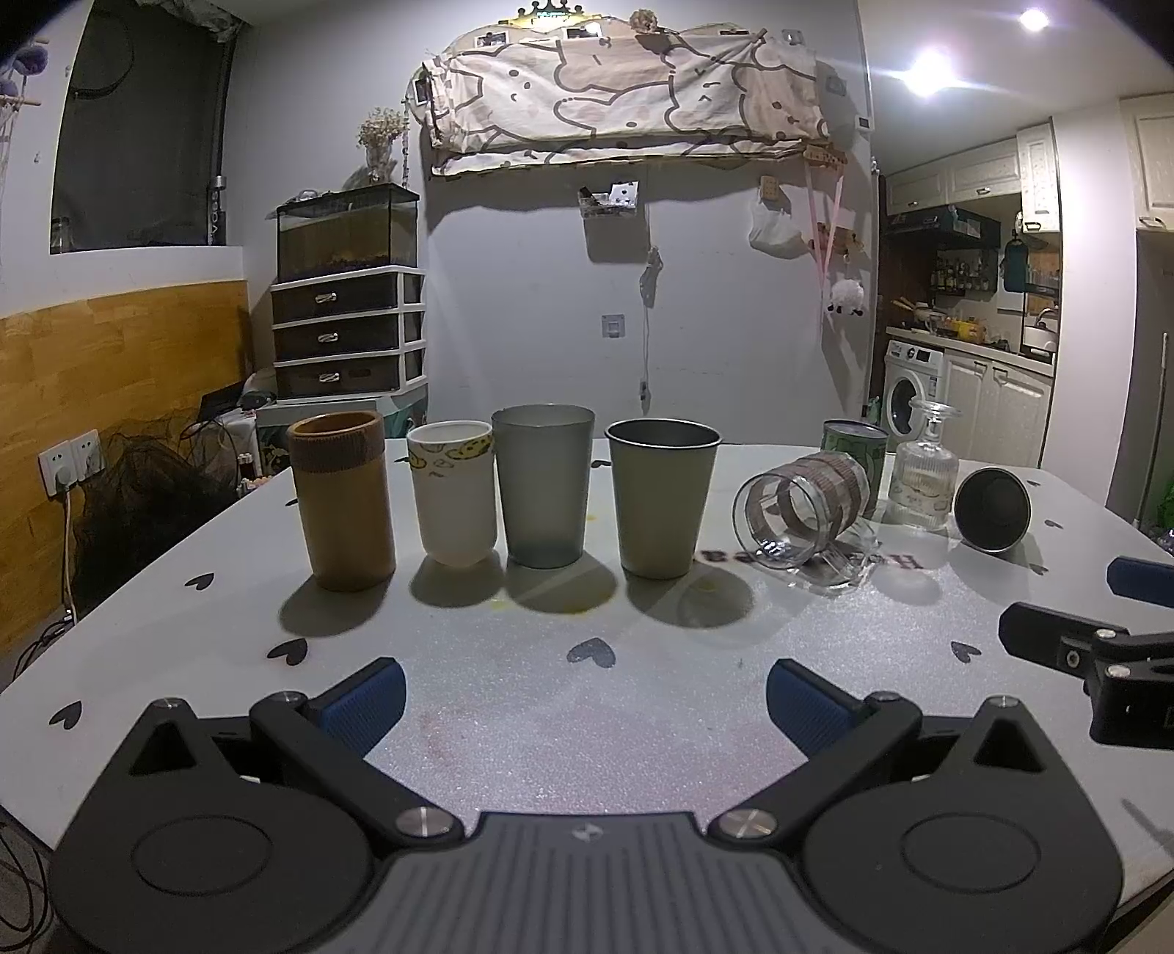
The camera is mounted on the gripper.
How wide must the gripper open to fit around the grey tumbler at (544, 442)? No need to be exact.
approximately 61mm
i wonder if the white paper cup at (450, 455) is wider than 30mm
yes
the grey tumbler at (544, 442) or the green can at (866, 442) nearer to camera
the grey tumbler
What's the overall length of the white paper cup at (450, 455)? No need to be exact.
approximately 107mm
